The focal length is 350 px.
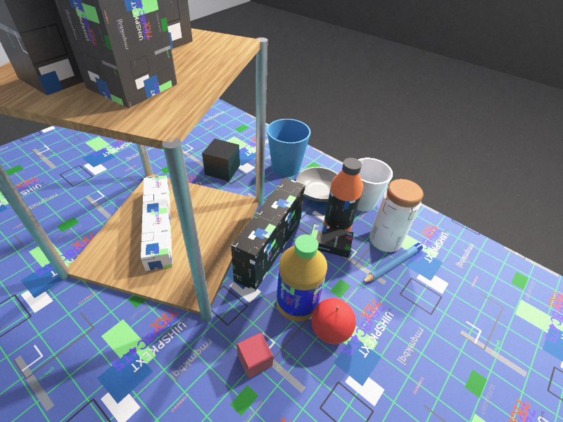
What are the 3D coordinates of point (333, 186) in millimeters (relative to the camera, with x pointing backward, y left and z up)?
(-603, -89, 41)

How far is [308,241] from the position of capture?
460 millimetres

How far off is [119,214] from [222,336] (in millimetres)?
313

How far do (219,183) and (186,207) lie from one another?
0.395 metres

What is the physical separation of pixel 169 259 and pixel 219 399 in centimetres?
22.3

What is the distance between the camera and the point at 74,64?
364 millimetres

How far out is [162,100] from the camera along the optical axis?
361 mm

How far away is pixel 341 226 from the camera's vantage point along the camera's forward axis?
25.56 inches

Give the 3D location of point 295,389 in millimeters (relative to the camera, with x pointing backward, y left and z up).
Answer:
(-471, -18, -237)

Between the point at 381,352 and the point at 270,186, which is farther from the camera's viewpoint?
the point at 270,186

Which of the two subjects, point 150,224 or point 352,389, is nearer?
point 352,389

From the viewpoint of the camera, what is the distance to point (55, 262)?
0.536 metres

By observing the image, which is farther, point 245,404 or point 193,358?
point 193,358

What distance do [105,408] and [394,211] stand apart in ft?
1.598

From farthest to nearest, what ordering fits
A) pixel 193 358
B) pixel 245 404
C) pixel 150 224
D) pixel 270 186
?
pixel 270 186
pixel 150 224
pixel 193 358
pixel 245 404

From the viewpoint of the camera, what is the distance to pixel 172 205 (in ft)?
2.240

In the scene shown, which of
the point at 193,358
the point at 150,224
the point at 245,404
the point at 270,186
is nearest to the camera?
the point at 245,404

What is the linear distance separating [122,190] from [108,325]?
0.298 meters

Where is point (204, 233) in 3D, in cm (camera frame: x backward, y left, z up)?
(-63.8, 13.9, -4.1)

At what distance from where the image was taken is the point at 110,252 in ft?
1.962

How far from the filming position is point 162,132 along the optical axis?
322 millimetres

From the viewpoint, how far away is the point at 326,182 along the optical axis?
760 mm

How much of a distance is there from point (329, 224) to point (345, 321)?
215 millimetres
